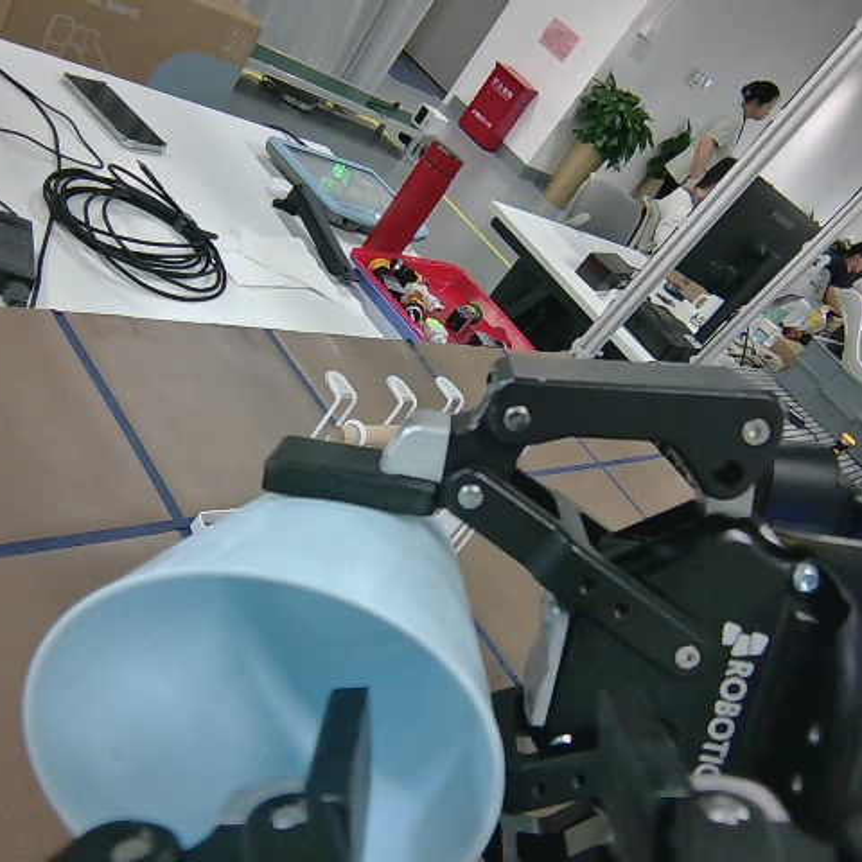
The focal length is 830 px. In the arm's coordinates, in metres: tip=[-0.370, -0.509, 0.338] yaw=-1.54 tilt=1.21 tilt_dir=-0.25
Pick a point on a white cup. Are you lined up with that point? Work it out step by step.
White cup: at (176, 690)
Spot straight below the gripper: (464, 764)
Error right in the image: about -0.052 m
Error up in the image: about 0.016 m
Image right, in the arm's axes = (cos(yaw), sin(yaw)) = (cos(-1.54), sin(-1.54)) = (0.031, -1.000)
Image up, in the arm's axes = (-sin(yaw), cos(yaw)) = (1.000, 0.031)
Move = error right * image right + error up * image up = -0.052 * (0.031, -1.000) + 0.016 * (1.000, 0.031) = (0.014, 0.052) m
Goal = tip + move = (-0.370, -0.509) + (0.014, 0.052) = (-0.356, -0.457) m
Distance to move = sqrt(0.014^2 + 0.052^2) = 0.054 m
Lined up (within 0.02 m)? 0.054 >= 0.02, so no
